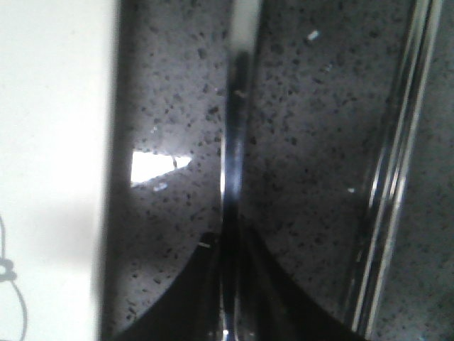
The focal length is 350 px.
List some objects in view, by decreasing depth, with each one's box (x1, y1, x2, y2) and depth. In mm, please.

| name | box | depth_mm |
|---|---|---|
| shiny metal rod | [345, 0, 443, 339] | 129 |
| shiny metal rod | [220, 0, 262, 341] | 114 |

